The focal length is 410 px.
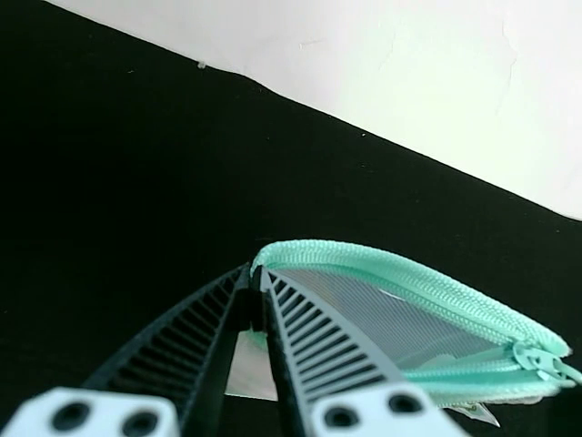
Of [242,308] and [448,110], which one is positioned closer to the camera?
[242,308]

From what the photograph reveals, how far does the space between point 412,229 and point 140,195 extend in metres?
0.154

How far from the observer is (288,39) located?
0.824 feet

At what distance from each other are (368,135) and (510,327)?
0.129m

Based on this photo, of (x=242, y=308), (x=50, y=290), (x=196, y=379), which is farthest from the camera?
(x=50, y=290)

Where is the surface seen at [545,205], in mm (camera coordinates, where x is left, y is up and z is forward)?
(-158, 7, 255)

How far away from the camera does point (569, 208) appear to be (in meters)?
0.258

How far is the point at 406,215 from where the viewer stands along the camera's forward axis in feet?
0.791

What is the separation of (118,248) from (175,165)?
5.3cm

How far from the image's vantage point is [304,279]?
171 millimetres

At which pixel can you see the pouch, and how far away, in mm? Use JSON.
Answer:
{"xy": [382, 319], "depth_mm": 175}

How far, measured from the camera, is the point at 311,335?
100 mm

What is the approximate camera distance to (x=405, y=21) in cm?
26.3

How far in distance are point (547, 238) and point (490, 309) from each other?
0.113 metres

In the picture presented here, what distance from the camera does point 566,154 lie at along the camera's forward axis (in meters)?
0.264

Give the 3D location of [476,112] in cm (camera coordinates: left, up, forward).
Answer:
(-11.8, 6.6, 26.0)

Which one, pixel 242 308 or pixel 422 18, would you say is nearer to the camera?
pixel 242 308

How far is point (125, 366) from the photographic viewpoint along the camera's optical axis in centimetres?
8.9
